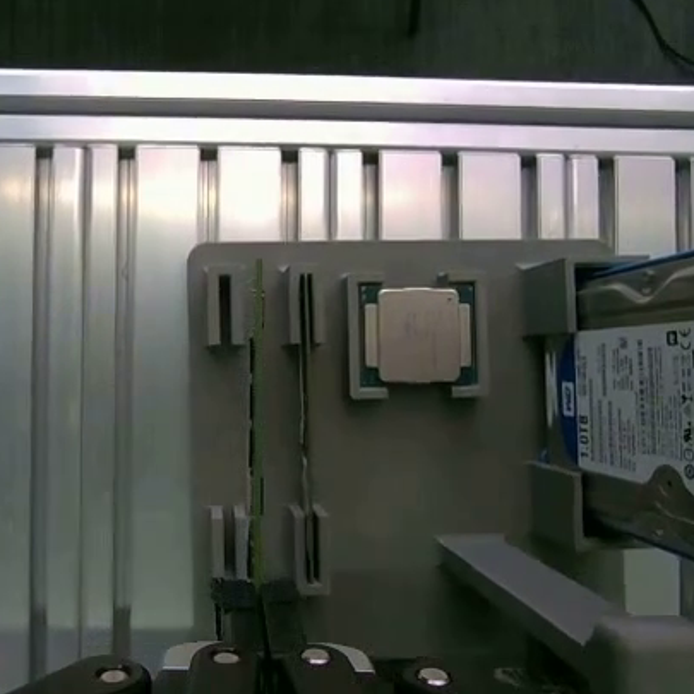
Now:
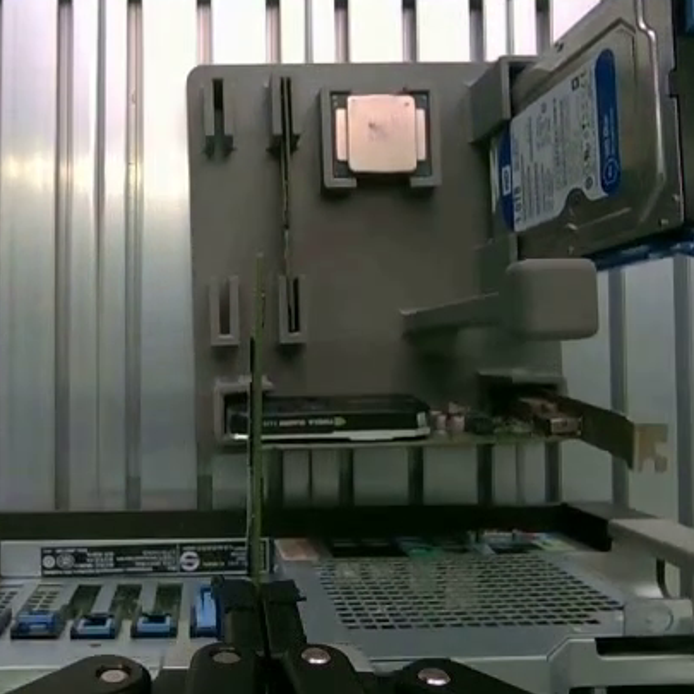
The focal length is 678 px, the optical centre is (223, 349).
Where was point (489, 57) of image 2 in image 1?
[544, 227]
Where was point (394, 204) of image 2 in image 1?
[432, 412]
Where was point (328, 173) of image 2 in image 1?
[354, 382]
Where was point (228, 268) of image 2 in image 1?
[233, 489]
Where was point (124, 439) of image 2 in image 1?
hidden
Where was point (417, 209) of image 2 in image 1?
[458, 419]
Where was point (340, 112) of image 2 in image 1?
[369, 308]
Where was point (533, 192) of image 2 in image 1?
[606, 436]
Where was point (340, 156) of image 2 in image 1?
[369, 362]
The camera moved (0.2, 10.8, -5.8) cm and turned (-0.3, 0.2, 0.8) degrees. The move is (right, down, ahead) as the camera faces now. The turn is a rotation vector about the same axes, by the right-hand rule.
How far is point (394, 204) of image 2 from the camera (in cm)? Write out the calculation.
Same point in image 1: (432, 412)
Lens distortion: small
Corrected for the turn = (432, 412) rotated by (0.3, -0.2, -0.8) degrees = (430, 405)
Parallax in y = 405 − 204 = 201 px
Pixels from centre = 405 − 349 = 56 px
Depth = (focal length × move down − pixels from centre × move ahead) ÷ parallax = (678 × 10.8 − 56 × (-5.8)) ÷ 201 = (7322.4 − (-324.8)) ÷ 201 = 7647.2 ÷ 201 = 38.0 cm
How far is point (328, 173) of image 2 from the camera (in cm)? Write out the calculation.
Same point in image 1: (354, 382)
Lens distortion: small
Corrected for the turn = (354, 382) rotated by (0.3, -0.2, -0.8) degrees = (352, 377)
Parallax in y = 377 − 173 = 204 px
Pixels from centre = 377 − 349 = 28 px
Depth = (focal length × move down − pixels from centre × move ahead) ÷ parallax = (678 × 10.8 − 28 × (-5.8)) ÷ 204 = (7322.4 − (-162.4)) ÷ 204 = 7484.8 ÷ 204 = 36.7 cm
